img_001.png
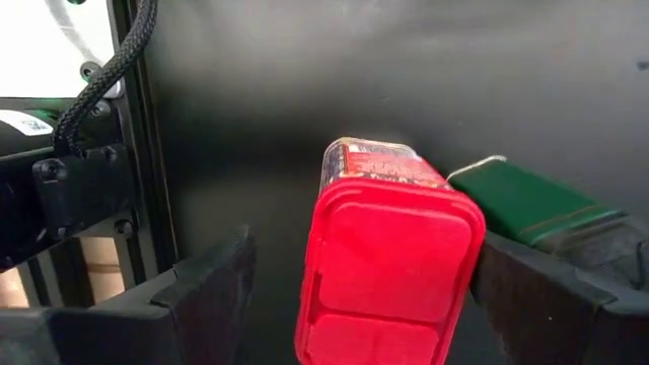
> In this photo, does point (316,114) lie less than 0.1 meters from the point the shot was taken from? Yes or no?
no
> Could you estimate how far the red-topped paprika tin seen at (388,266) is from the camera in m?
0.088 meters
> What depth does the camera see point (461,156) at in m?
0.157 meters
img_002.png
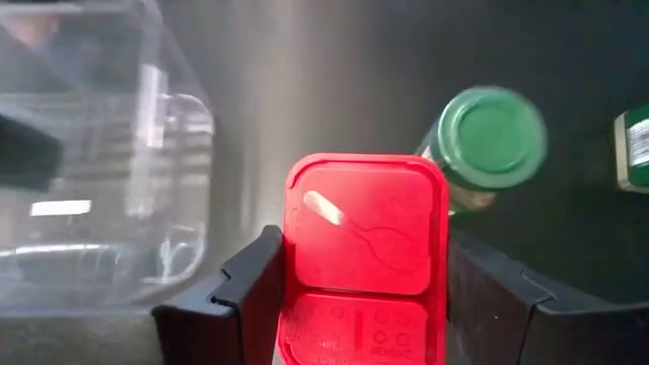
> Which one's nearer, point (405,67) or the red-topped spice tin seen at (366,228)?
the red-topped spice tin seen at (366,228)
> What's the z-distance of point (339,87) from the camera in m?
0.249 meters
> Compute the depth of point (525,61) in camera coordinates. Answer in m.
0.251 meters
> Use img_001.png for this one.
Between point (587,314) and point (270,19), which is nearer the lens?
point (587,314)
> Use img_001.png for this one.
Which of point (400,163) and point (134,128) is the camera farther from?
point (134,128)
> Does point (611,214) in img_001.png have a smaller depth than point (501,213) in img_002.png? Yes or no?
yes
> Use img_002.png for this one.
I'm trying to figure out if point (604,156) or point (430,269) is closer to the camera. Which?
point (430,269)
